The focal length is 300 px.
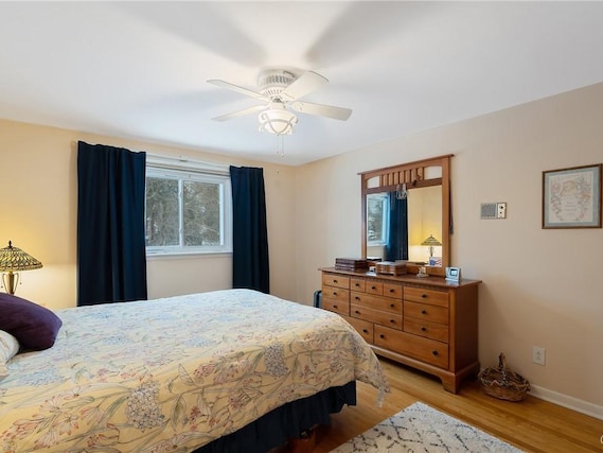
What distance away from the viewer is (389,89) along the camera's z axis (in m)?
2.21

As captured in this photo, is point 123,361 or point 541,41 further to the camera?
point 541,41

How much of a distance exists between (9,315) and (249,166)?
3.13 meters

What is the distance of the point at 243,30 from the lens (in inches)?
61.3

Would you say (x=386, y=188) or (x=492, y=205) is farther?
(x=386, y=188)

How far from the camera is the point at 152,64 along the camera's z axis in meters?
1.87

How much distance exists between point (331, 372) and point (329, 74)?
187cm

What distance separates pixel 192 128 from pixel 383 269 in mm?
2381

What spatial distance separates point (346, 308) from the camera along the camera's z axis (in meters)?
3.32

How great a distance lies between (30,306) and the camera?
1.65 meters

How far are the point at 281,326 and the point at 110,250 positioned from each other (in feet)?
7.65

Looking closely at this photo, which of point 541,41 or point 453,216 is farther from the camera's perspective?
point 453,216

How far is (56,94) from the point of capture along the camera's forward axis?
2.28 meters

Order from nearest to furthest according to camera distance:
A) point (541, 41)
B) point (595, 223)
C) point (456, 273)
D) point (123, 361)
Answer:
point (123, 361), point (541, 41), point (595, 223), point (456, 273)

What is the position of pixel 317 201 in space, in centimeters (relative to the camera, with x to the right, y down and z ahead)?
(23, -37, 438)

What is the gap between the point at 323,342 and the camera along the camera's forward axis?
179cm

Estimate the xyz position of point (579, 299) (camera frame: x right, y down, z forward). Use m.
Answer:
(2.00, 0.53, 2.18)

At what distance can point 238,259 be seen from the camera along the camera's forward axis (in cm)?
404

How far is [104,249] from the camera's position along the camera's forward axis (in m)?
3.15

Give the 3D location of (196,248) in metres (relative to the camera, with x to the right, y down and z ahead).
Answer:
(-1.34, 0.29, 3.91)

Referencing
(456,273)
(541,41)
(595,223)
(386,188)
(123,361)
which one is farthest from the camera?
(386,188)

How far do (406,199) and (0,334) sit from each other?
3187mm

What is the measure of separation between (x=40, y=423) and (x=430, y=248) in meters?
2.96
